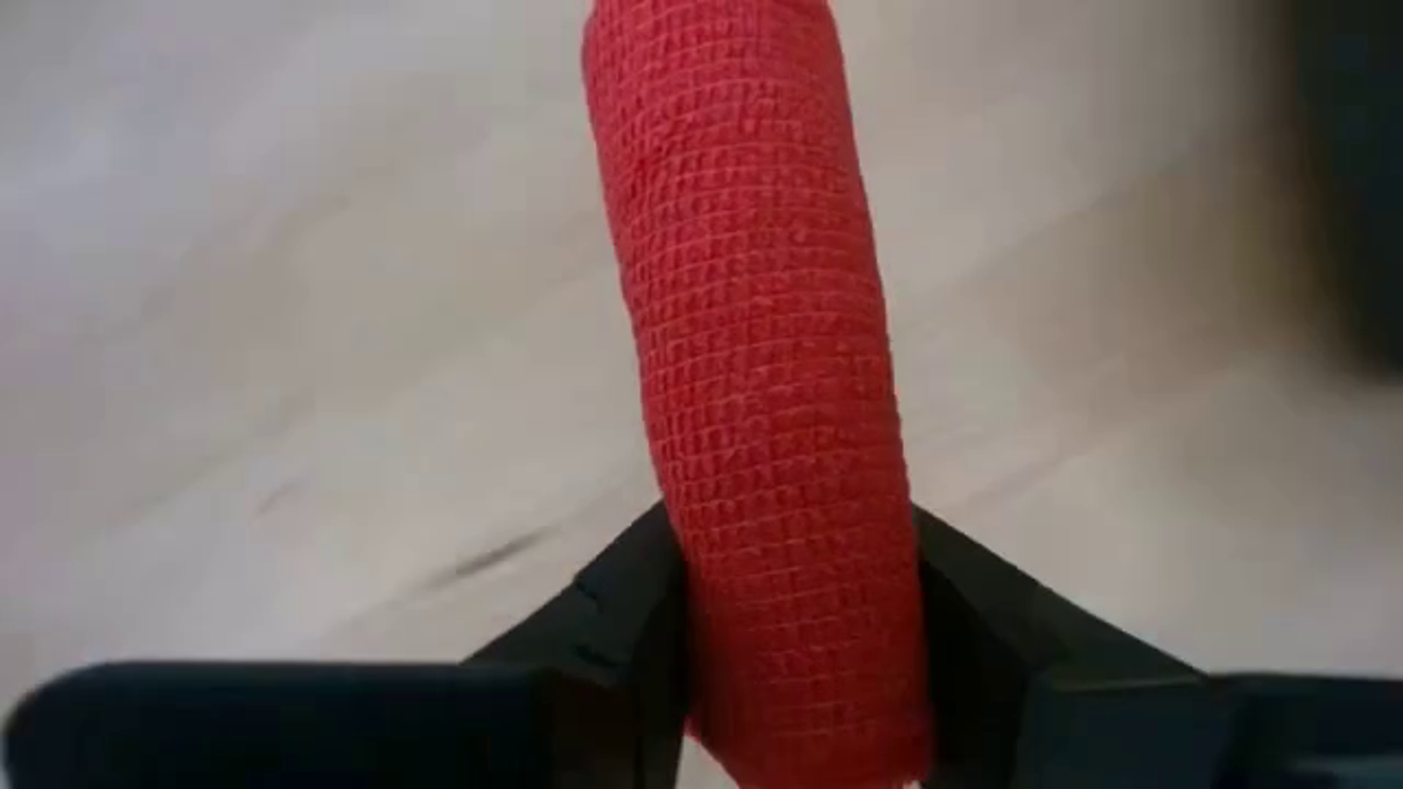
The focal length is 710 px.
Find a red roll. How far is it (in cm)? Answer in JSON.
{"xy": [713, 73], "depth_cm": 8.5}
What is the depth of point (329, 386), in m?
0.169
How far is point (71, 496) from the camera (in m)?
0.165
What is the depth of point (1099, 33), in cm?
18.3
